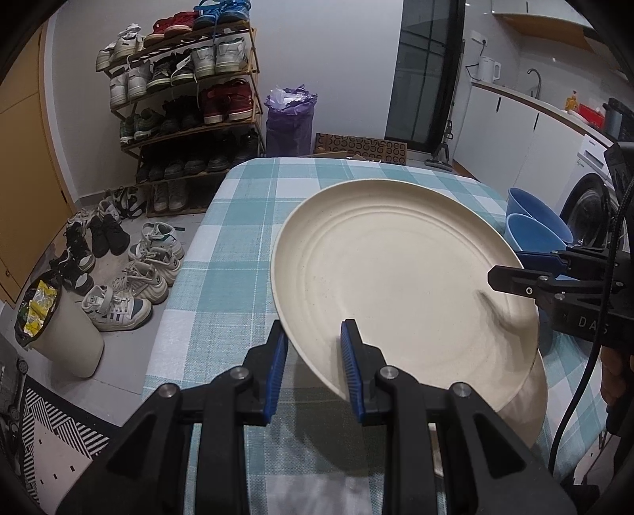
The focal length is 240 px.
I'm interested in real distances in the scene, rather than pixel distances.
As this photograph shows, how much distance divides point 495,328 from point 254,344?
0.199m

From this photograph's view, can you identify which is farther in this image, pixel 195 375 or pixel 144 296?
pixel 144 296

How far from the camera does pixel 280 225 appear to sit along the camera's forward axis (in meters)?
0.335

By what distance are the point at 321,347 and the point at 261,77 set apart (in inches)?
46.94

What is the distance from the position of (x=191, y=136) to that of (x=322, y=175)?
903mm

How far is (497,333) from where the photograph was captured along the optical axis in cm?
13.0

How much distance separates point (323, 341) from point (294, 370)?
0.286 feet

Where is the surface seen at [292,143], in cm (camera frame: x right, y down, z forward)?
(-8.7, -45.9, 85.0)

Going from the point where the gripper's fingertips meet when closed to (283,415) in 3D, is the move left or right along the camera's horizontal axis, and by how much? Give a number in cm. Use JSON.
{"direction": "left", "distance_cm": 2.5}

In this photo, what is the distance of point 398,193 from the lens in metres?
0.196

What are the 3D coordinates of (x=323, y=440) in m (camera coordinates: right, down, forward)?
(0.006, 0.137, 0.151)

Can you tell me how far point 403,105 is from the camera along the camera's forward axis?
1.550 metres

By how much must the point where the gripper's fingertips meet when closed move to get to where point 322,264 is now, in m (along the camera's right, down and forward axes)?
(0.005, -0.034, 0.026)

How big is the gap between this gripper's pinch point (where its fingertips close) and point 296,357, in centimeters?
8.6

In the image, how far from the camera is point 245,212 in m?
0.353

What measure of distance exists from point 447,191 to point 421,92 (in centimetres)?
163.9

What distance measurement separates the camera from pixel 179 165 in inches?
35.75

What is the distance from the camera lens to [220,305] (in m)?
0.235

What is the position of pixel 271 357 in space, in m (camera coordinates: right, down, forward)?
(-0.017, 0.036, 0.088)

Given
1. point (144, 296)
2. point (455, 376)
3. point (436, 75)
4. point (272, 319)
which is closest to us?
point (455, 376)

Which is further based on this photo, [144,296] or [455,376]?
[144,296]

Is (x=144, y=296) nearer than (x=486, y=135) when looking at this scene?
Yes

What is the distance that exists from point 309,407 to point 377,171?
1.562 ft

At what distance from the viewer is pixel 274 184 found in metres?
0.423

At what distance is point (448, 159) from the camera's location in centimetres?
175.3

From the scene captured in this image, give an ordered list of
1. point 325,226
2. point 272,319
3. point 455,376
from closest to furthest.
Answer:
point 455,376
point 325,226
point 272,319

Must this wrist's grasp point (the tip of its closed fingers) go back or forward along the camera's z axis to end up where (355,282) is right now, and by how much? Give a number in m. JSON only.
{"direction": "forward", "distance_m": 0.022}
